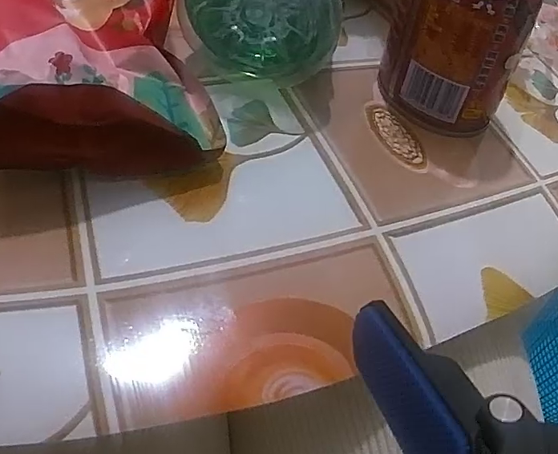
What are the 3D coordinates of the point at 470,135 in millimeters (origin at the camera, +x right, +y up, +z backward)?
(94, 41, -223)

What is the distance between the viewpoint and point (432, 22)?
18.9cm

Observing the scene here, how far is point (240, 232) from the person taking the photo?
6.60 inches

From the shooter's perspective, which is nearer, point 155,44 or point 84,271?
point 84,271

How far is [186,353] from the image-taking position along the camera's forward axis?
0.453 feet

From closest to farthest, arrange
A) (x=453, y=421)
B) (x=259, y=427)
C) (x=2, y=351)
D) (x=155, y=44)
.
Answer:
(x=453, y=421), (x=2, y=351), (x=155, y=44), (x=259, y=427)

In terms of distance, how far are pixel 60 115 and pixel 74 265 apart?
0.049m

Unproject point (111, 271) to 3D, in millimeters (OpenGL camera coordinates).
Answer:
(-52, -14, -148)

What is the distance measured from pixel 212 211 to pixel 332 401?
0.313 feet

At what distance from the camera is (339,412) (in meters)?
0.195

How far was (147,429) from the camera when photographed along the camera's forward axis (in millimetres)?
124

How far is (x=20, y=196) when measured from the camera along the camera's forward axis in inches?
6.16

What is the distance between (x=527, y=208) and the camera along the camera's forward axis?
0.663ft

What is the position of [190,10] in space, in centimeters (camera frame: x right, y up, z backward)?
(-3.6, 9.3, -19.7)

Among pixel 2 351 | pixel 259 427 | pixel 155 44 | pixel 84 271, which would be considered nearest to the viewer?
pixel 2 351

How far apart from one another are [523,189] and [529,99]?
8.2cm

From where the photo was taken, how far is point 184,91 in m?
0.179

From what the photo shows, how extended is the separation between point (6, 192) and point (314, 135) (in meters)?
0.125

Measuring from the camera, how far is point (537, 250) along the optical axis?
0.189 m

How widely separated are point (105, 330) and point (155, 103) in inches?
3.01

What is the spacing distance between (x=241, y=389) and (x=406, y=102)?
0.491 ft

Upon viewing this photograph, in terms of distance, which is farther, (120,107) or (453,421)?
(120,107)

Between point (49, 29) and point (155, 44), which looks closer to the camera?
point (49, 29)
